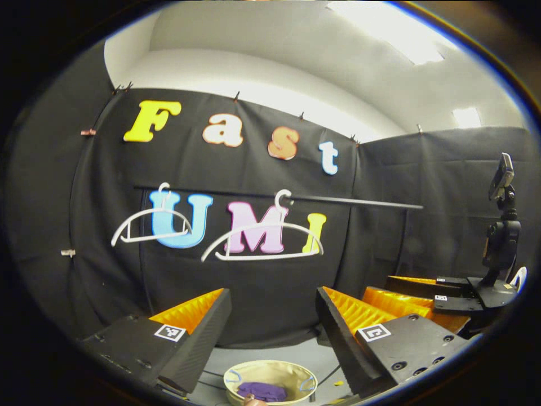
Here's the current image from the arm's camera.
Of point (297,150) and point (243,217), nearest the camera position is point (243,217).
Comparing how far point (151,164) and point (389,106) are from the camera, the farther is point (389,106).
Of point (149,128) and point (308,106), the camera is farther from point (308,106).
Measured in 3D, the distance from point (308,106) to point (425,242) is 1603 millimetres.
The 3D distance between point (389,106) and point (297,150) comes to 1894 millimetres.
Looking through the camera, point (425,242) is about 717 millimetres away.
